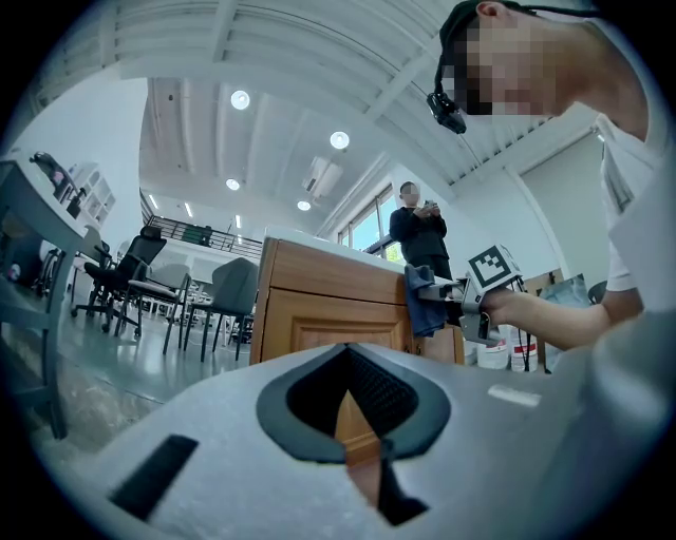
the point at (261, 229) depth = 6.5 m.
proximity winner the cabinet near (326, 301) vs the cloth near (421, 305) = The cabinet.
the point at (290, 138) depth = 4.3 m.
depth at the point at (289, 149) = 4.7 m.
z offset the point at (229, 301) from the point at (411, 267) = 0.7 m.
